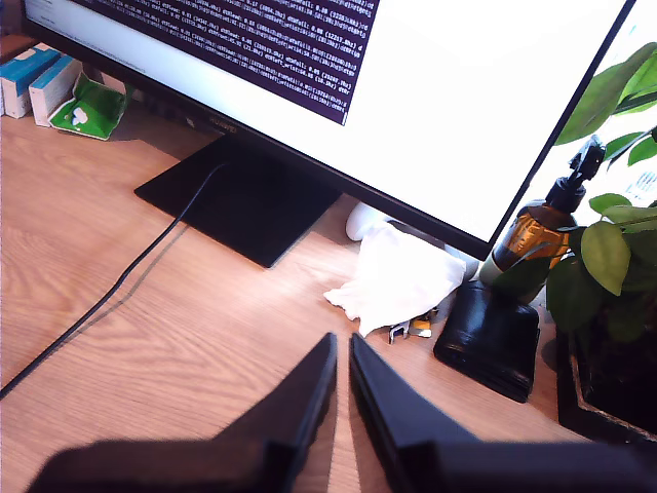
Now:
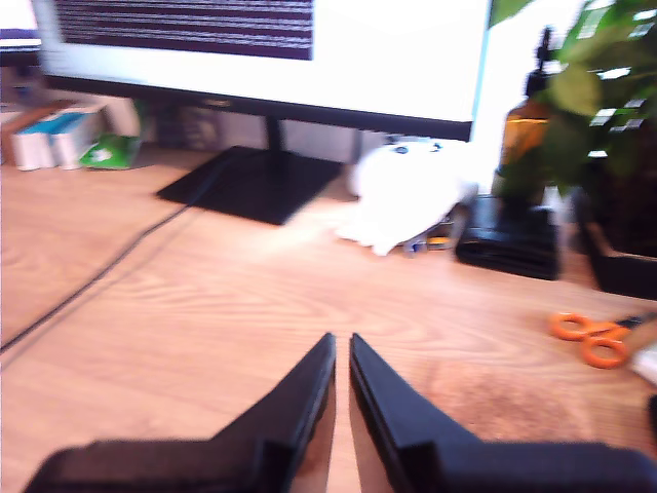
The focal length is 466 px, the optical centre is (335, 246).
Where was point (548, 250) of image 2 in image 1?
[525, 373]
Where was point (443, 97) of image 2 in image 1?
[469, 211]
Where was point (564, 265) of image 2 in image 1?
[534, 383]
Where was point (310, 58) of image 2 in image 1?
[341, 122]
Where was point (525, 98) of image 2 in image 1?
[543, 201]
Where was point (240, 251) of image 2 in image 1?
[220, 298]
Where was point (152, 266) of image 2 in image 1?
[123, 303]
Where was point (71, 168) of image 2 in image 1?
[40, 125]
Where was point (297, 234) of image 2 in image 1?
[282, 284]
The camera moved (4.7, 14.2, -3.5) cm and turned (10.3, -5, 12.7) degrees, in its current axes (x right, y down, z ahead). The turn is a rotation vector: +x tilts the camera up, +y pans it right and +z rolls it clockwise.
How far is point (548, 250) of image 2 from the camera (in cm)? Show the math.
In image 1: (525, 373)
Lens distortion: small
With the camera's turn undone = (525, 373) rotated by (-10.3, 5, -12.7) degrees = (624, 420)
Parallax in y = 420 - 250 = 170 px
Pixels from centre = 420 - 246 = 174 px
Depth = (focal length * move down - pixels from centre * move ahead) / parallax = (466 * 14.2 - 174 * (-3.5)) / 170 = (6617.2 - (-609)) / 170 = 7226.2 / 170 = 42.5 cm
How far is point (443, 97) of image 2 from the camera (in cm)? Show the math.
In image 1: (469, 211)
Lens distortion: small
With the camera's turn undone = (469, 211) rotated by (-10.3, 5, -12.7) degrees = (512, 261)
Parallax in y = 261 - 97 = 164 px
Pixels from centre = 261 - 246 = 15 px
Depth = (focal length * move down - pixels from centre * move ahead) / parallax = (466 * 14.2 - 15 * (-3.5)) / 164 = (6617.2 - (-52.5)) / 164 = 6669.7 / 164 = 40.7 cm
